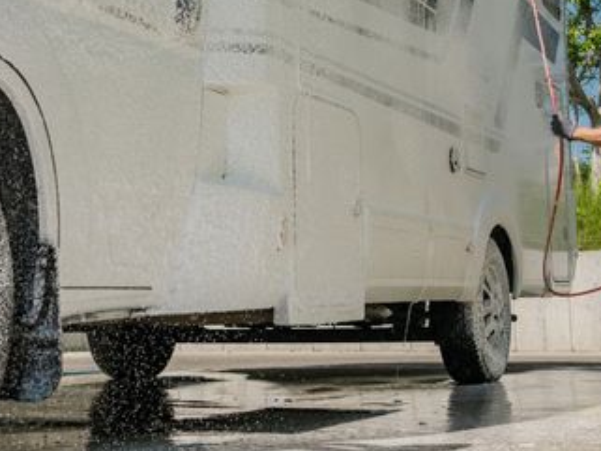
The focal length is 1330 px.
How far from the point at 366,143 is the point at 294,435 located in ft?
3.73

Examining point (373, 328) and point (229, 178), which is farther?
point (373, 328)

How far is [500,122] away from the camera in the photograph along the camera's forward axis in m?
7.03

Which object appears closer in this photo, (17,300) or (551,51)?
(17,300)

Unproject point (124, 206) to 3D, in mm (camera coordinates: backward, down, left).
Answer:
(-3449, -49, 458)

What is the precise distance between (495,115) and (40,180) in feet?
13.5

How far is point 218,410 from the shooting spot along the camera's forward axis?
5692 millimetres

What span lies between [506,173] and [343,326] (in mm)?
1197

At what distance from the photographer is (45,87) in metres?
3.13

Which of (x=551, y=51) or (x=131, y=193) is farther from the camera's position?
(x=551, y=51)

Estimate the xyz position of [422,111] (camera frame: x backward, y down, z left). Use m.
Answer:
(-5.64, -0.48, -0.52)

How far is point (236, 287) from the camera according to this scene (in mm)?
3974

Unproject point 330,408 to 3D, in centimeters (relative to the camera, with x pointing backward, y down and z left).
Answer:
(-568, 78, -13)

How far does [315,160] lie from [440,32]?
69.0 inches

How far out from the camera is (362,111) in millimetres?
4893

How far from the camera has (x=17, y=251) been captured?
3221mm

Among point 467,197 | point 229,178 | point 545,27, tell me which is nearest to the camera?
point 229,178

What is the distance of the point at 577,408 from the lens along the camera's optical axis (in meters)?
5.35

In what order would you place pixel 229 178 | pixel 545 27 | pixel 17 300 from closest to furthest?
pixel 17 300, pixel 229 178, pixel 545 27

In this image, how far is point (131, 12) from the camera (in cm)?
344

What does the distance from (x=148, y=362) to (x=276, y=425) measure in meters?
2.73

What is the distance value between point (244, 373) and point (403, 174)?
397 cm

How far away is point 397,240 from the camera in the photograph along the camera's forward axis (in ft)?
17.4
